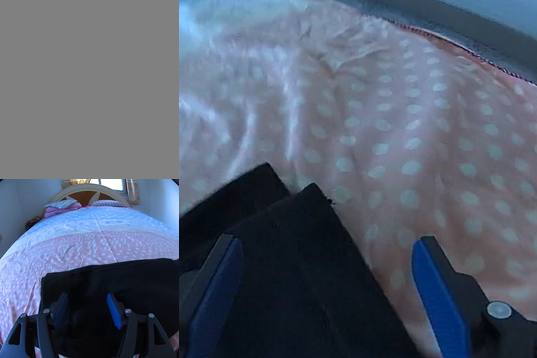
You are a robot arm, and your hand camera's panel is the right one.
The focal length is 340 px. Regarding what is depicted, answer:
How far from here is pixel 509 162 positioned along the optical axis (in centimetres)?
18.7

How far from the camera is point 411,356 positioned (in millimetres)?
126

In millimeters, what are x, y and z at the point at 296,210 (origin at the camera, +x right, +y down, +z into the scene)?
(-30, 16, 165)

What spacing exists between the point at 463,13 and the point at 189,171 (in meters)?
1.170

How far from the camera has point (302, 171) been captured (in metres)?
0.184

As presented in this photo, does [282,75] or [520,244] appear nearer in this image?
[520,244]

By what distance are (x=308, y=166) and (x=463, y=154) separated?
8.9cm

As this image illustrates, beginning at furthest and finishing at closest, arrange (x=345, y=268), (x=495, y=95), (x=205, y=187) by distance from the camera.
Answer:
(x=495, y=95)
(x=205, y=187)
(x=345, y=268)

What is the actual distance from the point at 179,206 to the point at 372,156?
0.387 ft

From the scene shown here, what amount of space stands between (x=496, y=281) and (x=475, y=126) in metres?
0.100

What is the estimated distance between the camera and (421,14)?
4.078ft

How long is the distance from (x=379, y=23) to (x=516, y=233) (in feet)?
0.796

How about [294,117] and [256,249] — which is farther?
[294,117]

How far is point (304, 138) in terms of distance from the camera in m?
0.195

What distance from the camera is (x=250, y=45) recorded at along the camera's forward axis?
0.291m

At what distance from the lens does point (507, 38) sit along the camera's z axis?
1.015 m

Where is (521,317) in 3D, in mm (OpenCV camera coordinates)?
(42, 35, 74)

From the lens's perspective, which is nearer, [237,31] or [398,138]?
[398,138]

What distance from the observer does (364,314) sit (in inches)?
5.42

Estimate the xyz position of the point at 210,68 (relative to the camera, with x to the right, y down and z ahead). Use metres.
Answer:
(-0.132, -0.099, 0.275)

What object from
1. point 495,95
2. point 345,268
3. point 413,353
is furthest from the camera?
point 495,95

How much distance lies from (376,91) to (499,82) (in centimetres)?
9.8

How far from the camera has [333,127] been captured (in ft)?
0.669
